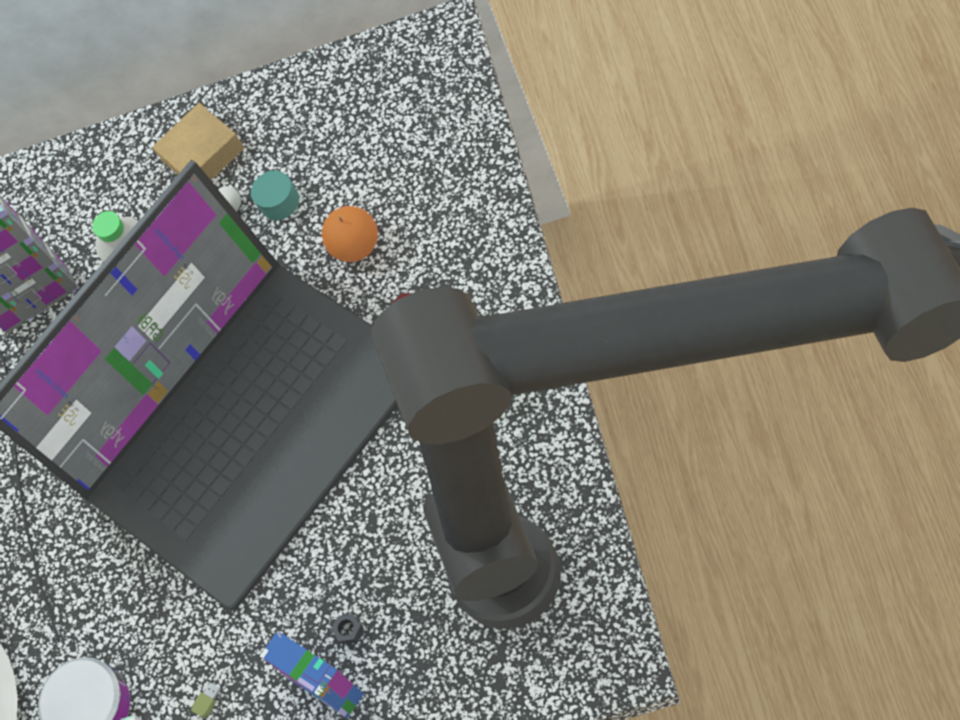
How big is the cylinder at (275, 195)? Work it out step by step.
Actual span ≈ 5.4 cm
Endpoints: (261, 174), (288, 215)
Apparent span = sqrt((288 - 261)^2 + (215 - 174)^2) = 49 px
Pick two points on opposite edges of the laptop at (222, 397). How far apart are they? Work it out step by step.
Actual span ≈ 31.6 cm
Endpoints: (84, 285), (333, 486)
Apparent span = sqrt((333 - 84)^2 + (486 - 285)^2) = 320 px
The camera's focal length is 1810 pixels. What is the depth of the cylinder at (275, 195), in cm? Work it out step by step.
Depth = focal length * actual span / apparent span = 1810 * 5.4 / 49 = 199.5 cm
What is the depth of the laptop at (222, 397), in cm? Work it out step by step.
Depth = focal length * actual span / apparent span = 1810 * 31.6 / 320 = 178.7 cm
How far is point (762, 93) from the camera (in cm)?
264.1
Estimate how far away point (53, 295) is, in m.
1.990
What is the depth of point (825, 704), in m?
2.252
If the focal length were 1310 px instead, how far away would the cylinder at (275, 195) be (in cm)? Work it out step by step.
Depth = focal length * actual span / apparent span = 1310 * 5.4 / 49 = 144.4 cm
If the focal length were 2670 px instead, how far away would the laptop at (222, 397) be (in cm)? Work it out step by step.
Depth = focal length * actual span / apparent span = 2670 * 31.6 / 320 = 263.7 cm
